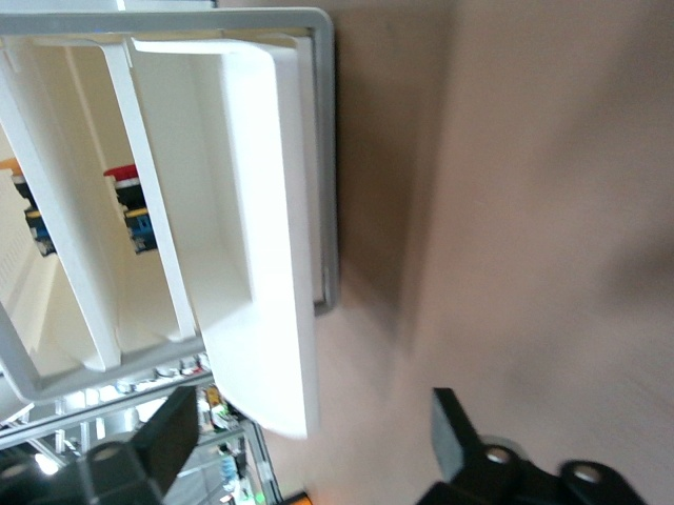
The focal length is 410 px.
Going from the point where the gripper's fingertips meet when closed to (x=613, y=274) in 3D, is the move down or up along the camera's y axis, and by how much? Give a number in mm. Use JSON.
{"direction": "up", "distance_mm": 56}

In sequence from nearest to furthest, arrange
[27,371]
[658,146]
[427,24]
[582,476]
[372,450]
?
[582,476], [658,146], [427,24], [27,371], [372,450]

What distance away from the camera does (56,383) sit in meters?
0.34

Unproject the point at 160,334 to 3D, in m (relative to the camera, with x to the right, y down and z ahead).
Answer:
(-0.170, 0.073, 0.384)

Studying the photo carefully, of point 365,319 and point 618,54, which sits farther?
point 365,319

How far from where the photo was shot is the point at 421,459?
0.34 meters

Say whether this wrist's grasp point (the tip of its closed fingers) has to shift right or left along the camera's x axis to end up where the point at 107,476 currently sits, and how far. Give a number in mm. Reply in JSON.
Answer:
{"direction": "left", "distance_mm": 45}

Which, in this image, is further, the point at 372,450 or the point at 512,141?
the point at 372,450

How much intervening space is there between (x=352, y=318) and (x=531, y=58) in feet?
0.96

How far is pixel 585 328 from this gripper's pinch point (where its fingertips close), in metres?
0.12

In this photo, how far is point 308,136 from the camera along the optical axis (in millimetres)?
343

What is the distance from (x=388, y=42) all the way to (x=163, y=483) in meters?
0.26

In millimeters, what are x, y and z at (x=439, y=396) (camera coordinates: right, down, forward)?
(35, 49, 142)

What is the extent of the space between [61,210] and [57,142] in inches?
2.46

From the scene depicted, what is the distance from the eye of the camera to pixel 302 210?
8.65 inches

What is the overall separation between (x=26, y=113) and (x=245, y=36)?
150 mm

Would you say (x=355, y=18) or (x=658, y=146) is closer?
(x=658, y=146)

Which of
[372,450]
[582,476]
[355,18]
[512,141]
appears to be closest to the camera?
[582,476]

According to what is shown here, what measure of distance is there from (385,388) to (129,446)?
0.940 ft

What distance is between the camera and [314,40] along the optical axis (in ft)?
1.01

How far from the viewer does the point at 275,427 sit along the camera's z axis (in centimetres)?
28.8

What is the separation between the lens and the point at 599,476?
0.10 m

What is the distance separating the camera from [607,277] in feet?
0.51

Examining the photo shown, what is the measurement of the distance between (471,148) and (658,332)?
11.5 centimetres

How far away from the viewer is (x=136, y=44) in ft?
0.85

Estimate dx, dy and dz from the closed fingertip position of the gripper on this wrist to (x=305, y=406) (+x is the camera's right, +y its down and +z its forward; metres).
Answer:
(-0.012, 0.036, 0.102)

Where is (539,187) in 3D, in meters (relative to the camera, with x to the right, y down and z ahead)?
(0.086, -0.030, 0.176)
